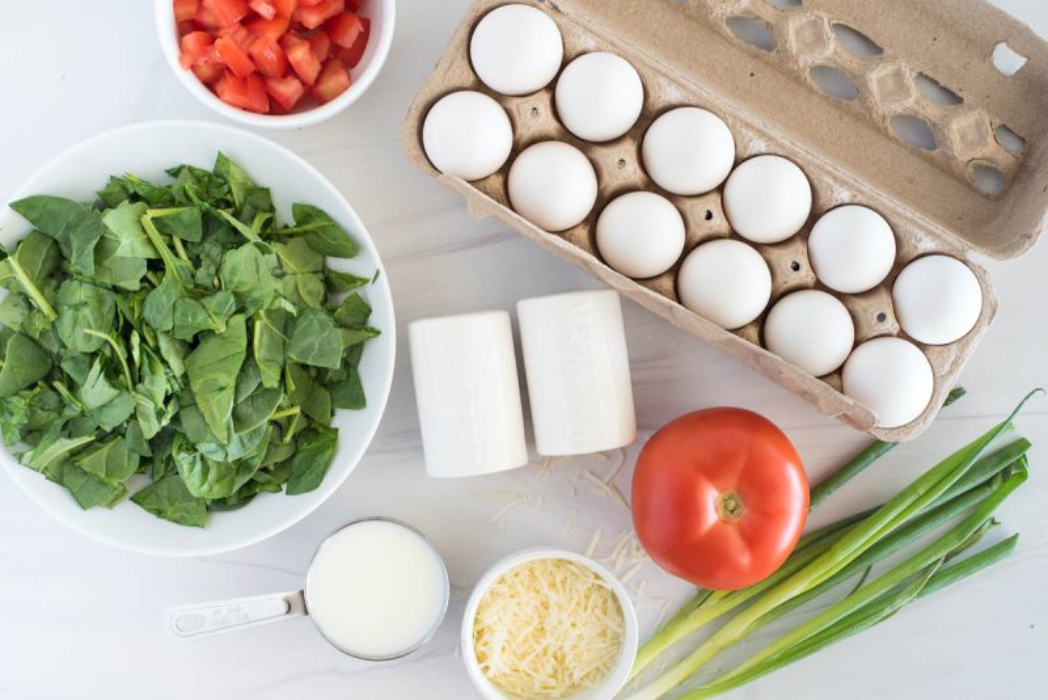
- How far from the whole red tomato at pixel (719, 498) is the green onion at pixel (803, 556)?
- 8.8 cm.
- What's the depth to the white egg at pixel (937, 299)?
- 71.1 cm.
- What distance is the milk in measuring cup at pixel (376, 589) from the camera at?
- 75.6 cm.
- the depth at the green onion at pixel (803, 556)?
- 77.8 cm.
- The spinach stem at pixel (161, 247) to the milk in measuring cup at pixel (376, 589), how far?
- 20.5 cm.
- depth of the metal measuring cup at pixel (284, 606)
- 75.1 cm.
